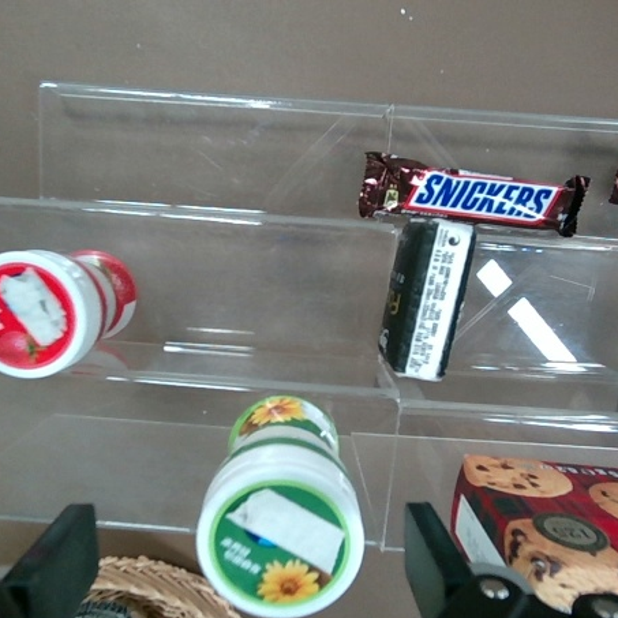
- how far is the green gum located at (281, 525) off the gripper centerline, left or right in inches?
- Right: 0.3 inches.
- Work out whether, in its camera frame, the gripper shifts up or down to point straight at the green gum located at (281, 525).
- Down.
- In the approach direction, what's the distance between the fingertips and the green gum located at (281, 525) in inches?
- 0.4 inches.
